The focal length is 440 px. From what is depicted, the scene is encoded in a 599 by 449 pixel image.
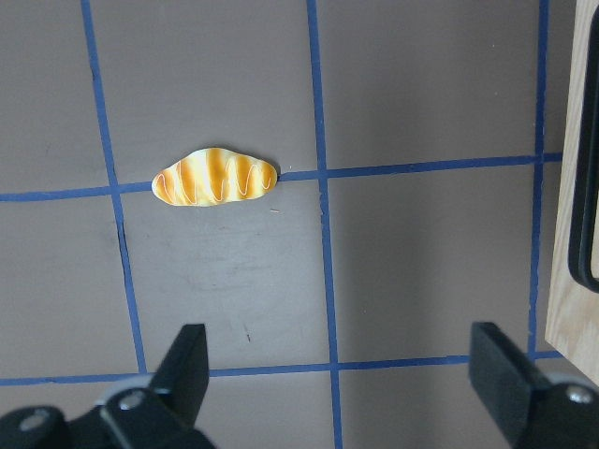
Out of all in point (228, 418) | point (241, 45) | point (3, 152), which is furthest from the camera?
point (228, 418)

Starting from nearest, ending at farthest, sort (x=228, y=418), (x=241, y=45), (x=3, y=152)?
(x=241, y=45) < (x=3, y=152) < (x=228, y=418)

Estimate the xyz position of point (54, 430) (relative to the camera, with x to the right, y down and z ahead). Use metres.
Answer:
(-0.052, 0.043, 0.089)

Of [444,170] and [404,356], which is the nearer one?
[444,170]

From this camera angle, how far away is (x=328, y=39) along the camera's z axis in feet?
1.505

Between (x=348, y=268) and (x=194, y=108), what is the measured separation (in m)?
0.250

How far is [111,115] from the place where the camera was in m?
0.481

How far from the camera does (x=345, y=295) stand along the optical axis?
0.519 metres

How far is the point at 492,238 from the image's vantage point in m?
0.500

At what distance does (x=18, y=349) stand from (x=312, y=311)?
14.64 inches

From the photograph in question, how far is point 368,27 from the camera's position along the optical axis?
17.92 inches

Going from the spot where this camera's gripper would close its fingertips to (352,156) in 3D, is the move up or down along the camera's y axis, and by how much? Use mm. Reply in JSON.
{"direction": "up", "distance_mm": 112}

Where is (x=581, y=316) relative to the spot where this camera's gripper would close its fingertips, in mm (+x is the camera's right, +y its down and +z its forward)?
(176, 25, 139)

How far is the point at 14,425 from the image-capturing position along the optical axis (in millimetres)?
90

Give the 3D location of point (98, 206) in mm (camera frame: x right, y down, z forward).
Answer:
(-240, -19, 503)

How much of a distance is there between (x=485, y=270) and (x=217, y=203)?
1.034 ft

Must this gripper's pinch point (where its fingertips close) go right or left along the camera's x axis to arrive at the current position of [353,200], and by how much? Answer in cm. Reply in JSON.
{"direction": "right", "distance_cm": 4.1}

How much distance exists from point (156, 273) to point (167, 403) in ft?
1.436

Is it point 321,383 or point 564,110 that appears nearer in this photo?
point 564,110

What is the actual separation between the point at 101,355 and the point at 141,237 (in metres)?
0.166

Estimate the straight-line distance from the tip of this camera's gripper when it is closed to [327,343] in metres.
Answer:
0.390

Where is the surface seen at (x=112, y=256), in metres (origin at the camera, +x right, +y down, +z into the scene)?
(-0.229, 0.040, 0.516)

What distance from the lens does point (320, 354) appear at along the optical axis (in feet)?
1.761

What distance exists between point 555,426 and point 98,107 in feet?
1.672

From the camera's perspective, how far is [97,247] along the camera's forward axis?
1.687 ft

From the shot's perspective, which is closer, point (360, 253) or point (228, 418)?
point (360, 253)

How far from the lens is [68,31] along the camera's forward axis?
0.463m
